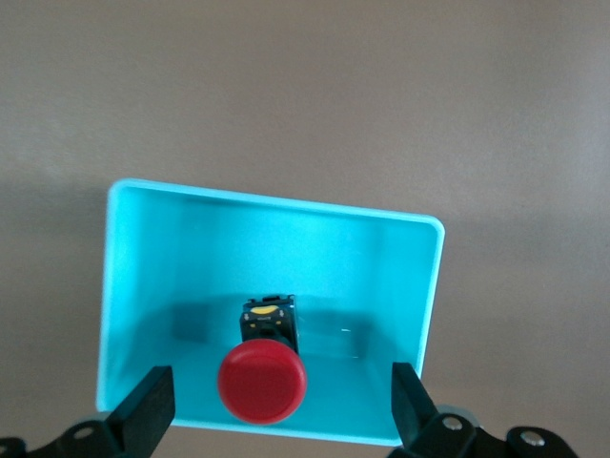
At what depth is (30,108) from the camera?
0.214 meters

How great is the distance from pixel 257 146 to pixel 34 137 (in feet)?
0.430

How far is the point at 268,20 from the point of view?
213 millimetres

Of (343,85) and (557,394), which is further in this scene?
(557,394)

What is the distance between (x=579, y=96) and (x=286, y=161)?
0.184 m

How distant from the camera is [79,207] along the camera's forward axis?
8.70 inches

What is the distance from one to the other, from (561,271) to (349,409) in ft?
0.538

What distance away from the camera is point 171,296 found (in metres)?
0.226

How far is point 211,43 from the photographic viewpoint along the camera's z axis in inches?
8.38

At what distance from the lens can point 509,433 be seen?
0.320 ft

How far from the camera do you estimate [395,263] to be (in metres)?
0.206

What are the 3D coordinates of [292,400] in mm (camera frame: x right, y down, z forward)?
(-7, 71, 156)

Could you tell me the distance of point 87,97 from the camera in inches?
8.43

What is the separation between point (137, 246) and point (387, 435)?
149 mm

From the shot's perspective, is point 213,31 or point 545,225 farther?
point 545,225

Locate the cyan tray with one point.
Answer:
(276, 205)

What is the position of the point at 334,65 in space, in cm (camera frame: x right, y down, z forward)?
(1.5, -9.9, 21.7)

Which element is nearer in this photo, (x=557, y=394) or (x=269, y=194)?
(x=269, y=194)

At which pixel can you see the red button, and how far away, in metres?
[262,382], 0.155 metres
